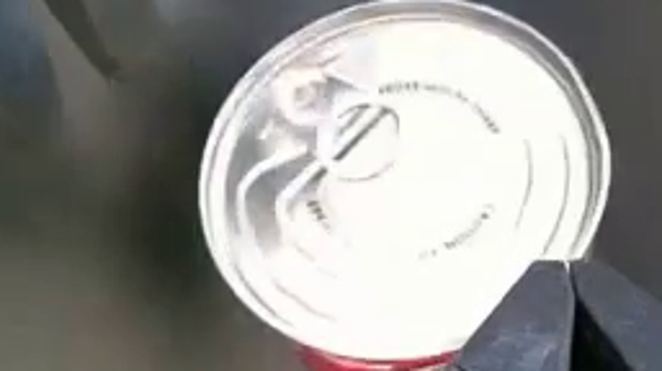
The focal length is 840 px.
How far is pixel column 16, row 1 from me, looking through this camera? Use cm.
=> 17.4
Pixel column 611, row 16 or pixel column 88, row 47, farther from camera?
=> pixel column 611, row 16
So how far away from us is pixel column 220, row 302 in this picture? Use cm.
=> 20.7
